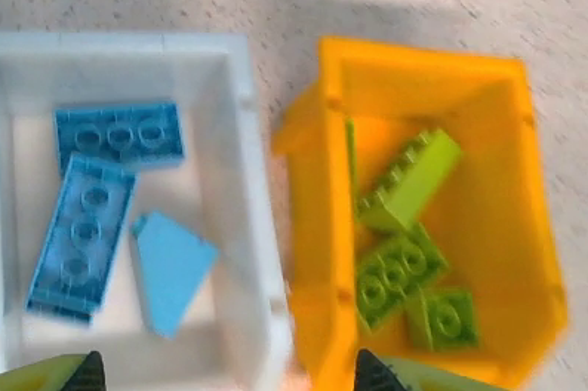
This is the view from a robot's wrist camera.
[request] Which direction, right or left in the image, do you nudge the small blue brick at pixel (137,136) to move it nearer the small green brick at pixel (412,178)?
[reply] right
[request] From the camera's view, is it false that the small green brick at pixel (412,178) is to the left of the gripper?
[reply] yes
